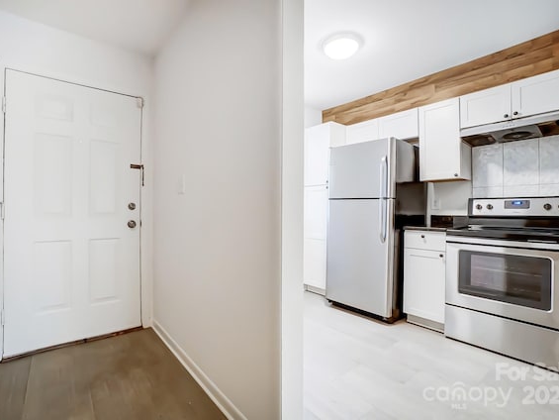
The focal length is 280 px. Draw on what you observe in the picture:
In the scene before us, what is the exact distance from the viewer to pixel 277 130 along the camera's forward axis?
3.85ft

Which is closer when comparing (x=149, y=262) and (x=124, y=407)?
(x=124, y=407)

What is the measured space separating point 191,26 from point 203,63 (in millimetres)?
380

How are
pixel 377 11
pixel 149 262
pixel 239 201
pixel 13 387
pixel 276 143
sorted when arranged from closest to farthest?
1. pixel 276 143
2. pixel 239 201
3. pixel 13 387
4. pixel 377 11
5. pixel 149 262

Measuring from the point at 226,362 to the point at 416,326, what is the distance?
6.66ft

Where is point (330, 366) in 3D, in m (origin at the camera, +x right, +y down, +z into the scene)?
(0.37, 1.11, 2.00)

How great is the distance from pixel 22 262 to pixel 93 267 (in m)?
0.45

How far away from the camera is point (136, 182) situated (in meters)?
2.59

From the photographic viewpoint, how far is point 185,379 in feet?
5.91

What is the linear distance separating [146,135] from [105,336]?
180 cm

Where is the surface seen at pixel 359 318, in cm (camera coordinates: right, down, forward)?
(83, 112, 291)

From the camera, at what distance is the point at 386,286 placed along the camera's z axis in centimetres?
273

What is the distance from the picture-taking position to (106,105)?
2.44m

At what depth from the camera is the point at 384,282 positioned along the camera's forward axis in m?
2.74

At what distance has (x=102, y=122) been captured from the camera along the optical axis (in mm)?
2423

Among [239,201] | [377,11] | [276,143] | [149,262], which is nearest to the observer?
[276,143]

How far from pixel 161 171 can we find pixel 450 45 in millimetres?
2796

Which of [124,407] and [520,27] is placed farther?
[520,27]

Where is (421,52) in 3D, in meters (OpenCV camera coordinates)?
(1.34, -1.47, 2.65)

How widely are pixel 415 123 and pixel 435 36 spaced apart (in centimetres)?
87

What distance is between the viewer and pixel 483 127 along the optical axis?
99.6 inches

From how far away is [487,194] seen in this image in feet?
9.06

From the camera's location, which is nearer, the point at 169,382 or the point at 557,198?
the point at 169,382
